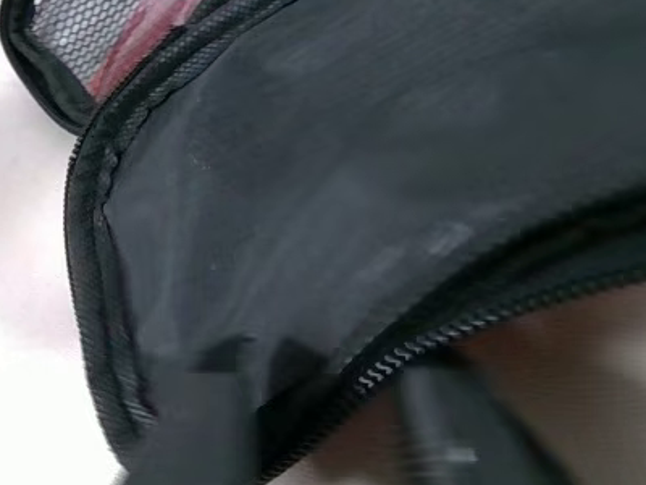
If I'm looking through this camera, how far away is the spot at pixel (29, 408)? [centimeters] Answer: 16.1 cm.
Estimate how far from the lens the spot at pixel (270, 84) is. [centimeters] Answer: 15.3 cm.
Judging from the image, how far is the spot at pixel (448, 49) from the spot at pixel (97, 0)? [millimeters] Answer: 130 mm.
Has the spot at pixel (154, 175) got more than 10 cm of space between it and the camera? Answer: Yep.
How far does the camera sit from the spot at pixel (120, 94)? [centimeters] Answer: 16.4 cm.
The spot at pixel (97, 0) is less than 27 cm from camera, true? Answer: Yep.
